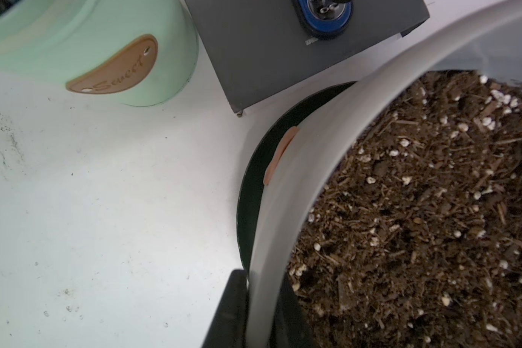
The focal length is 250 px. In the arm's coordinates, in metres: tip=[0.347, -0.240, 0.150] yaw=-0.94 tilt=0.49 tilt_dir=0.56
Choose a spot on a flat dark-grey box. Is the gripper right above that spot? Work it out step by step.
Flat dark-grey box: at (235, 30)
Going straight down, the gripper lands at: (260, 281)
Offset right in the image: about -0.016 m
Offset up in the image: about 0.131 m
Image right, in the arm's axes = (cos(yaw), sin(yaw)) = (cos(-0.94), sin(-0.94)) = (0.590, -0.808)
Image up, in the arm's axes = (-sin(yaw), cos(yaw)) = (0.808, 0.590)
Move = offset right * image right + offset up * image up = -0.016 * (0.590, -0.808) + 0.131 * (0.808, 0.590) = (0.096, 0.090) m
New position = tip + move = (0.347, -0.240) + (0.096, 0.090) = (0.443, -0.150) m
Length of the move = sqrt(0.096^2 + 0.090^2) = 0.132 m
Lined up (within 0.02 m)? 0.132 >= 0.02, so no
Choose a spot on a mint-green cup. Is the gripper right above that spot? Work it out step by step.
Mint-green cup: at (90, 10)
Going straight down, the gripper lands at: (260, 281)
Offset right in the image: about -0.071 m
Offset up in the image: about 0.100 m
Image right, in the arm's axes = (cos(yaw), sin(yaw)) = (cos(-0.94), sin(-0.94)) = (0.590, -0.808)
Image up, in the arm's axes = (-sin(yaw), cos(yaw)) = (0.808, 0.590)
Move = offset right * image right + offset up * image up = -0.071 * (0.590, -0.808) + 0.100 * (0.808, 0.590) = (0.039, 0.116) m
New position = tip + move = (0.347, -0.240) + (0.039, 0.116) = (0.386, -0.124) m
Length of the move = sqrt(0.039^2 + 0.116^2) = 0.122 m
Lined up (within 0.02 m)? 0.122 >= 0.02, so no
